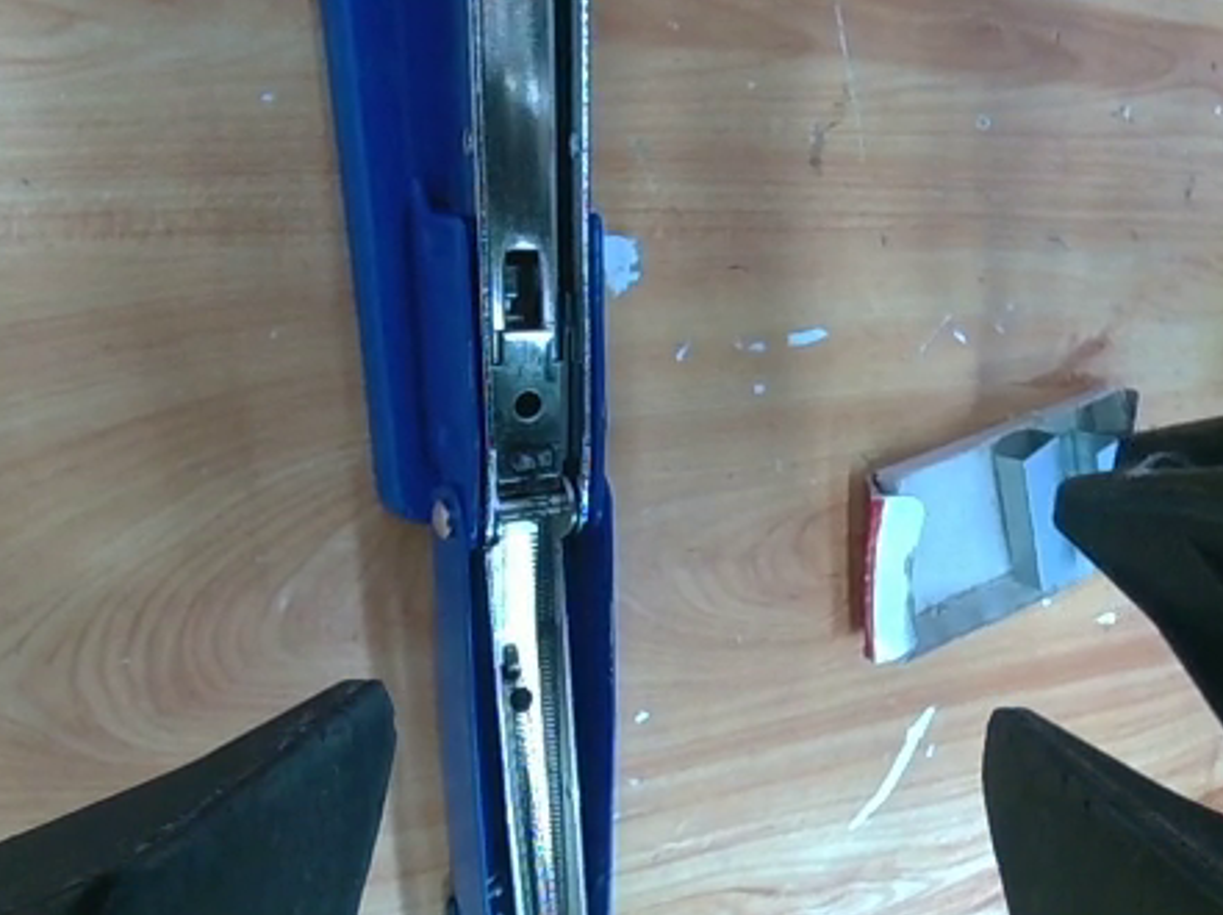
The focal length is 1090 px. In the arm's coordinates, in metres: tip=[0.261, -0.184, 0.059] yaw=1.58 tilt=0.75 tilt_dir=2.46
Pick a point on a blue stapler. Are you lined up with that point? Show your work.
Blue stapler: at (458, 18)
Where the gripper would land if it went straight down: (606, 663)
Gap right in the picture ≈ -0.020 m
Gap up in the picture ≈ 0.088 m
Picture right, in the arm's axes = (cos(yaw), sin(yaw)) = (cos(1.58), sin(1.58)) = (-0.009, 1.000)
Picture up, in the arm's axes = (-sin(yaw), cos(yaw)) = (-1.000, -0.009)
Move = gap right * picture right + gap up * picture up = -0.020 * (-0.009, 1.000) + 0.088 * (-1.000, -0.009) = (-0.088, -0.021) m
New position = tip + move = (0.261, -0.184) + (-0.088, -0.021) = (0.173, -0.205) m
Distance to move = sqrt((-0.088)^2 + (-0.021)^2) = 0.090 m
Lined up (within 0.02 m)? 0.090 >= 0.02, so no
